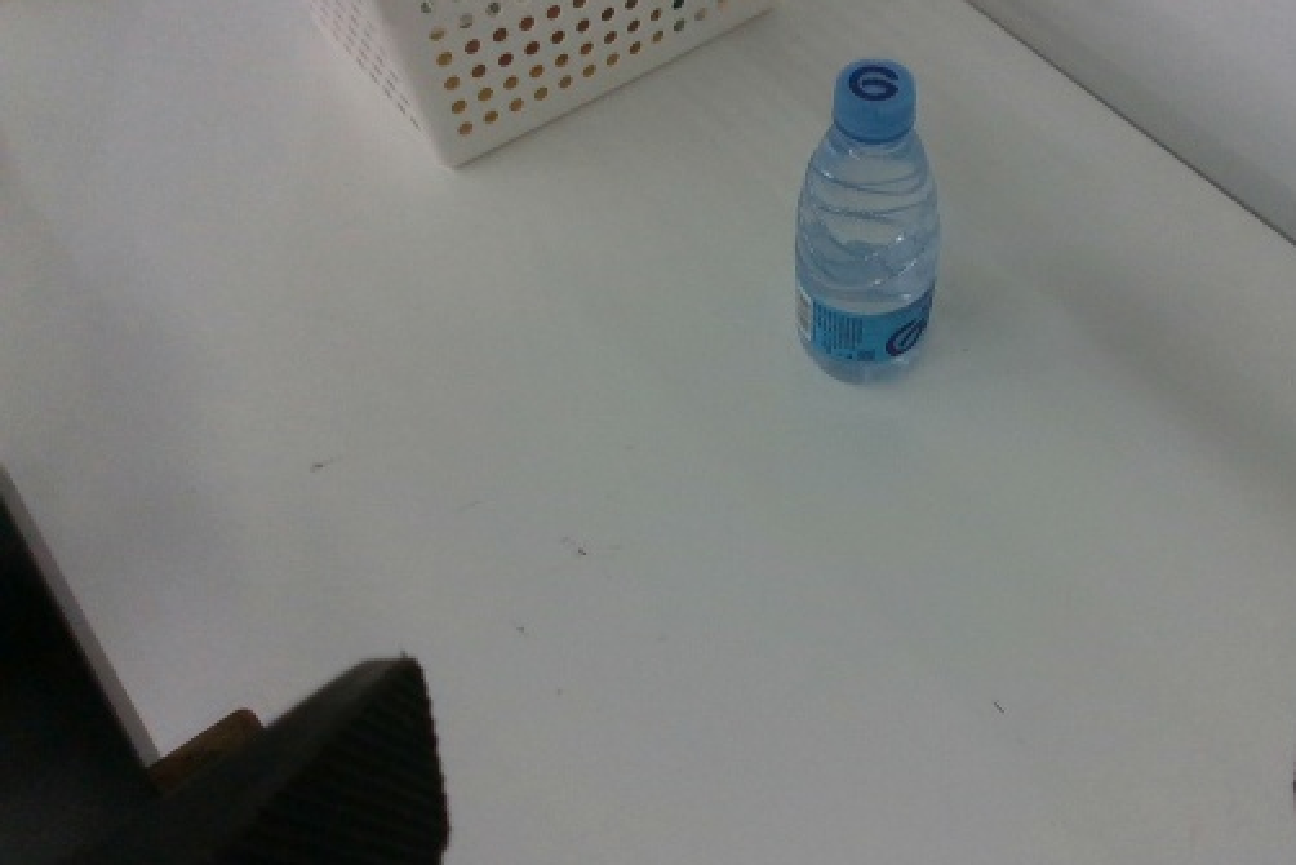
From a fixed spot the same distance from both, which of the blue cap at pixel 873,101 or the bottle at pixel 868,220 would need more zoom to fill the frame?
the blue cap
Suppose the bottle at pixel 868,220 and the blue cap at pixel 873,101 traded containers that were each made to measure. Which would end up with spare room, the bottle at pixel 868,220 or the blue cap at pixel 873,101?
the blue cap
Assuming grippers parked at each side edge of the image and the closer one picks things up, will the right gripper pick up the bottle at pixel 868,220?
yes
Panning which way, right or left, would bring the blue cap at pixel 873,101 through the centre of the view before it exits?
right
If the centre marker had to be moved to sit on the blue cap at pixel 873,101, should the marker go right or left?
right
Would the centre of the photo get closer to the bottle at pixel 868,220 if the bottle at pixel 868,220 were nudged slightly leftward?
yes
